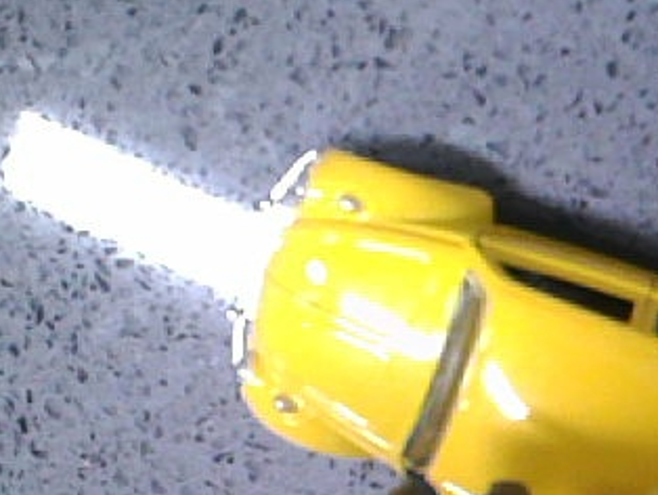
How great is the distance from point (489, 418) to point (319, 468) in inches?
2.26

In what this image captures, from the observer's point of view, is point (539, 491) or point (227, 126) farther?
point (227, 126)

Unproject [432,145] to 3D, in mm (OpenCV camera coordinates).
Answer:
(18, -17, 175)

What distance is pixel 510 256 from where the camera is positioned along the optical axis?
0.146m

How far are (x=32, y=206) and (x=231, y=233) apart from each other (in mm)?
39

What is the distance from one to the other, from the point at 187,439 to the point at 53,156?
0.189 feet

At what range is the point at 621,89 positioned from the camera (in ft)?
0.541

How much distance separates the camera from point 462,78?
17.3cm

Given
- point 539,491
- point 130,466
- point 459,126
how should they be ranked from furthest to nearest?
point 130,466, point 459,126, point 539,491

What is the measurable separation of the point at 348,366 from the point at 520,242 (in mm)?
32

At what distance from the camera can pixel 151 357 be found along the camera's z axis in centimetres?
19.5

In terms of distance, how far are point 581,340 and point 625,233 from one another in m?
0.040

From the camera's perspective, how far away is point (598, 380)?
0.132m

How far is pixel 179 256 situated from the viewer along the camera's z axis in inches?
7.54

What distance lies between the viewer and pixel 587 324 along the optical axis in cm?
13.3

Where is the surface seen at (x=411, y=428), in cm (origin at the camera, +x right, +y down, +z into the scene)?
(1.2, 2.6, 14.8)

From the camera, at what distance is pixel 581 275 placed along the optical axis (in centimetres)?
14.3

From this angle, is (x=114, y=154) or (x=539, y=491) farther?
(x=114, y=154)

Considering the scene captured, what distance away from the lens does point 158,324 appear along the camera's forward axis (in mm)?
194

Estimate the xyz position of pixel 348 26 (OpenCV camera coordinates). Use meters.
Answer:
(0.004, -0.038, 0.178)

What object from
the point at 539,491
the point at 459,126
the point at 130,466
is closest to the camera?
the point at 539,491

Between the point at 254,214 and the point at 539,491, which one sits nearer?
the point at 539,491

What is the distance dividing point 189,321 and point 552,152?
0.239 feet
